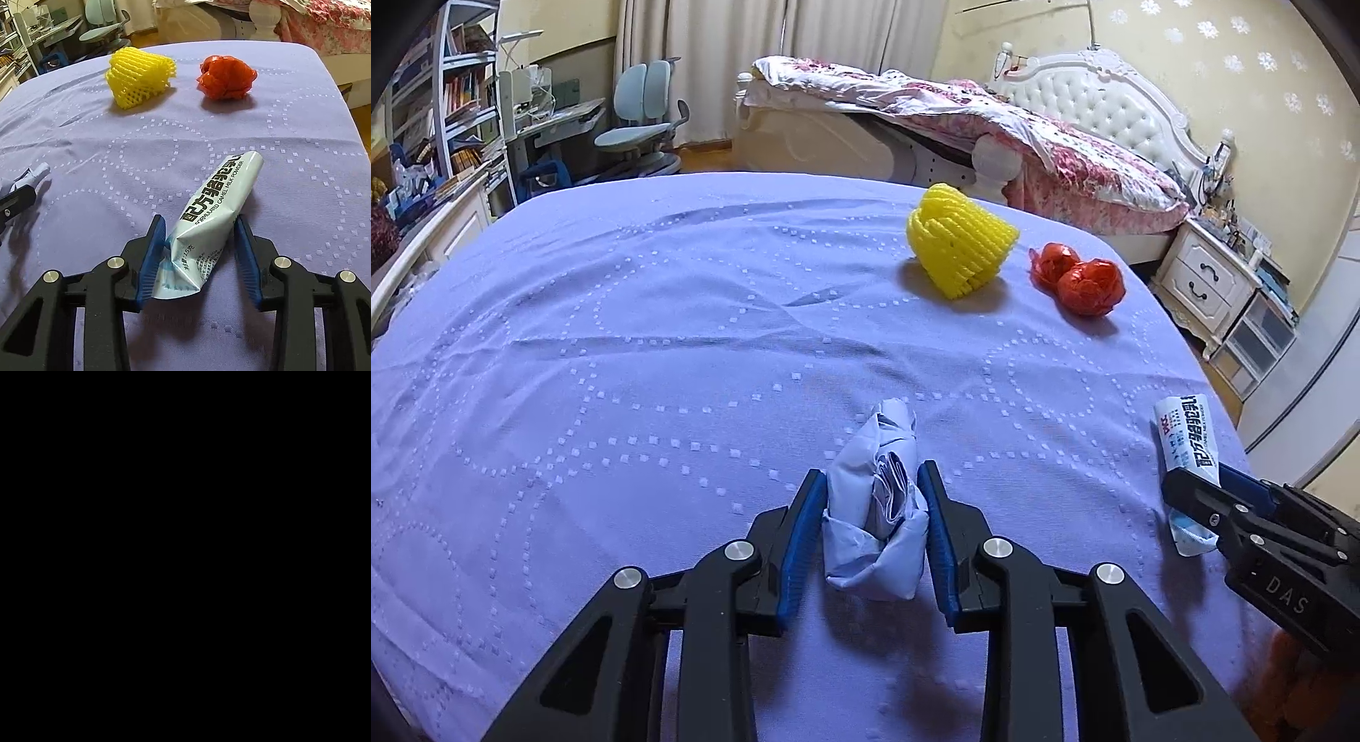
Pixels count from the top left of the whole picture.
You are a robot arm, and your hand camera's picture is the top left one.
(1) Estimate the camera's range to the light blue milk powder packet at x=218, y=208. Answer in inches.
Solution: It's 4.2 in away.
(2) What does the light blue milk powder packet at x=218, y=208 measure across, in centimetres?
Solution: Close to 2.6 cm.
